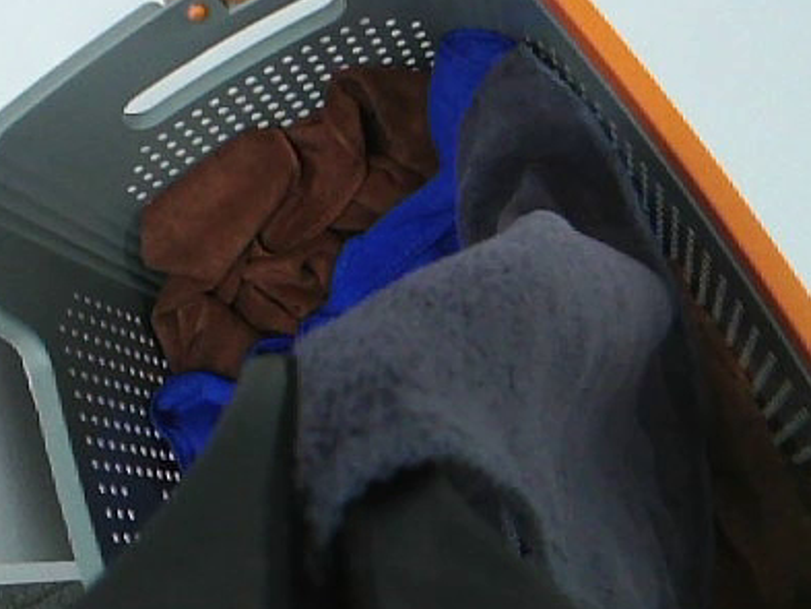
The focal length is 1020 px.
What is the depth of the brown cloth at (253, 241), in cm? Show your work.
Physical span ~ 17.6 cm
Endpoints: (154, 316), (426, 112)
Span in pixels = sqrt((426 - 154)**2 + (316 - 112)**2) = 340 px
Depth = focal length * physical span / span in pixels = 1020 * 17.6 / 340 = 52.8 cm
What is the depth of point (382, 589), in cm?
7.2
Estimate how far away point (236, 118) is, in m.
0.511
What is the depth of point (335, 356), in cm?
11.0
